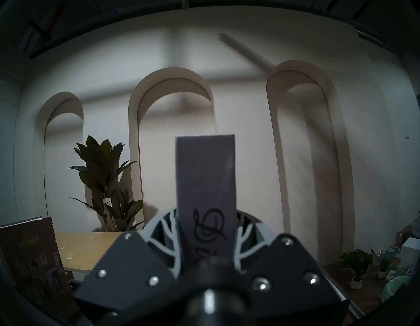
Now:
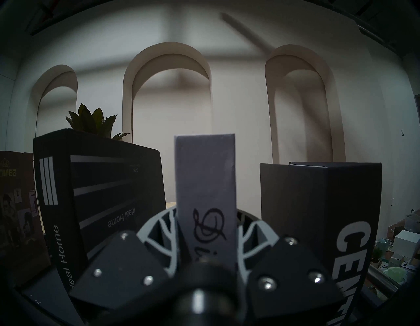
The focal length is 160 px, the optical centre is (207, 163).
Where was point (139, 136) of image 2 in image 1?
[147, 163]
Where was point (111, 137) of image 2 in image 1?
[120, 165]
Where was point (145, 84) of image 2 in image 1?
[149, 109]
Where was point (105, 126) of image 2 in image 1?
[113, 156]
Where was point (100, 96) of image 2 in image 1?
[107, 124]
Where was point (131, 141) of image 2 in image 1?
[139, 169]
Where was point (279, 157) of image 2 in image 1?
[285, 174]
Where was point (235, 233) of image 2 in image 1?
on the gripper
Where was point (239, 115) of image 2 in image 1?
[243, 136]
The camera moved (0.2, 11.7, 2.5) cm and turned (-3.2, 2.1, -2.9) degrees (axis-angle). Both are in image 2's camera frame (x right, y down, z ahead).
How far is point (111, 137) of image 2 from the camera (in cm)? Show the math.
Match in image 1: (120, 165)
Lens distortion: too large to triangulate
Estimated depth ≈ 132.2 cm
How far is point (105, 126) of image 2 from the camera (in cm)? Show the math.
Match in image 1: (113, 156)
Lens distortion: too large to triangulate
Estimated depth ≈ 116.2 cm
